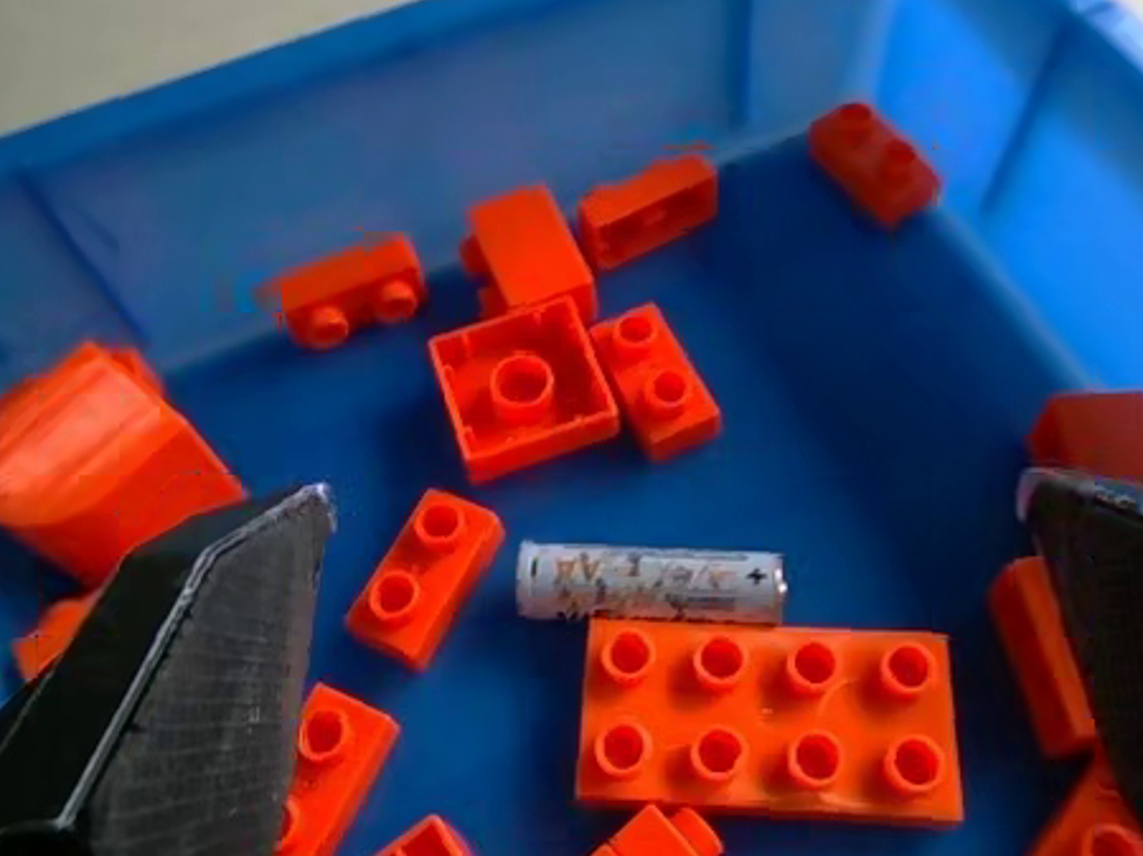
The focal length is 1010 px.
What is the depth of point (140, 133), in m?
0.185
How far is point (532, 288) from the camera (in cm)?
20.8
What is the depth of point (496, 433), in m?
0.198
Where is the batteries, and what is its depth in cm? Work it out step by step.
Location: (648, 580)
Opposite edges: (516, 580), (785, 586)
Size in the image = sqrt((785 - 516)^2 + (586 - 580)^2) = 269 px
Real size: about 4.7 cm
Depth = focal length * real size / size in the image = 1010 * 4.7 / 269 = 17.6 cm
